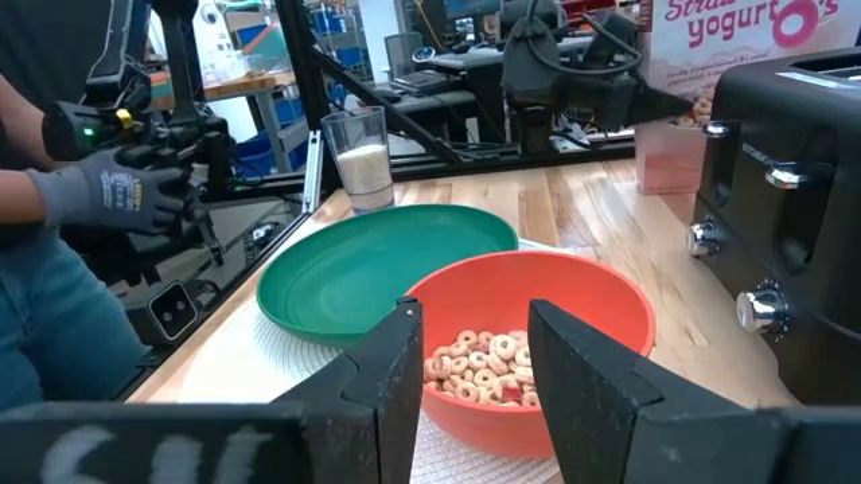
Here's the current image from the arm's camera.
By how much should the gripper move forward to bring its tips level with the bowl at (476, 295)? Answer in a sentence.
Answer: The along-axis distance from the fingertips to the bowl at (476, 295) works out to 19.1 cm.
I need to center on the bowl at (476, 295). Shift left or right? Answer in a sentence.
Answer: To reach the bowl at (476, 295), the hand has to go right.
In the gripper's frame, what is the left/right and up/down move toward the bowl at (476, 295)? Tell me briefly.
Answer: You'd move 2.2 cm to the right and 9.1 cm down.
